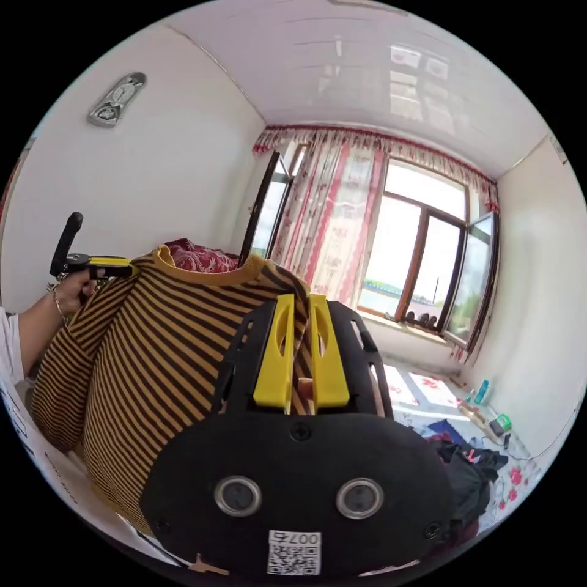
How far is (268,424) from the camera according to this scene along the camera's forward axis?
4.7 centimetres

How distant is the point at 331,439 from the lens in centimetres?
4.2

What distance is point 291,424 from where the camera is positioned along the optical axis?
4.7 cm

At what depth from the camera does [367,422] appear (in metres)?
0.045

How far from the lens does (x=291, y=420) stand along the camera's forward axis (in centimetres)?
4.8

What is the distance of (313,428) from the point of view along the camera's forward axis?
1.77 inches
